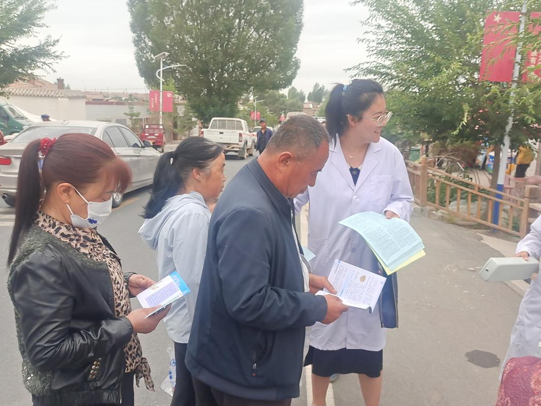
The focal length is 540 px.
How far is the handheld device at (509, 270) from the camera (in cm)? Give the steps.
Endpoints: (481, 269), (538, 269)
Actual span ≈ 20.5 cm
Span in pixels = 538 - 481 = 57 px
Distance = focal length × actual span / span in pixels = 540 × 20.5 / 57 = 194.2 cm
